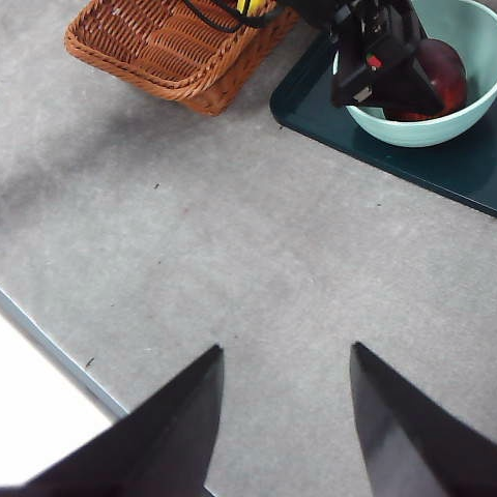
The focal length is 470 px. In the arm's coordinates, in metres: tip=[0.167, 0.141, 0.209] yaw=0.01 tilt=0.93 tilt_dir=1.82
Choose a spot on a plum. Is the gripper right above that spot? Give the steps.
Plum: pixel (445, 68)
Spot straight below the gripper: (380, 447)
Error right in the image ≈ 0.074 m
Error up in the image ≈ 0.225 m
Image right, in the arm's axes = (cos(yaw), sin(yaw)) = (cos(0.01), sin(0.01)) = (1.000, 0.010)
Image up, in the arm's axes = (-sin(yaw), cos(yaw)) = (-0.010, 1.000)
Move = error right × image right + error up × image up = 0.074 × (1.000, 0.010) + 0.225 × (-0.010, 1.000) = (0.072, 0.226) m
Target = tip + move = (0.167, 0.141) + (0.072, 0.226) = (0.239, 0.367) m
Distance to move = √(0.072² + 0.226²) = 0.237 m
Lined up (within 0.02 m)? 0.237 ≥ 0.02, so no
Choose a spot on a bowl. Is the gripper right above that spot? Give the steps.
Bowl: pixel (477, 105)
Spot straight below the gripper: (380, 447)
Error right in the image ≈ 0.088 m
Error up in the image ≈ 0.189 m
Image right, in the arm's axes = (cos(yaw), sin(yaw)) = (cos(0.01), sin(0.01)) = (1.000, 0.010)
Image up, in the arm's axes = (-sin(yaw), cos(yaw)) = (-0.010, 1.000)
Move = error right × image right + error up × image up = 0.088 × (1.000, 0.010) + 0.189 × (-0.010, 1.000) = (0.086, 0.190) m
Target = tip + move = (0.167, 0.141) + (0.086, 0.190) = (0.253, 0.331) m
Distance to move = √(0.086² + 0.190²) = 0.209 m
Lined up (within 0.02 m)? 0.209 ≥ 0.02, so no
